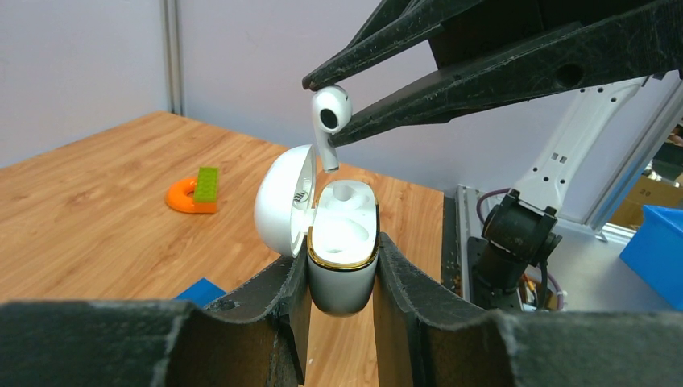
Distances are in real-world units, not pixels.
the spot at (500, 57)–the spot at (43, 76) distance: 0.732 metres
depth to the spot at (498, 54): 0.117 metres
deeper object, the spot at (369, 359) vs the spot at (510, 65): The spot at (510, 65)
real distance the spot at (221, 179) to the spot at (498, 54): 0.595 metres
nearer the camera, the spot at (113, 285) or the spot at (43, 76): The spot at (113, 285)
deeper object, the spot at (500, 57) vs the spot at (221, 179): The spot at (221, 179)
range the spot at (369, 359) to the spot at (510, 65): 0.102 metres
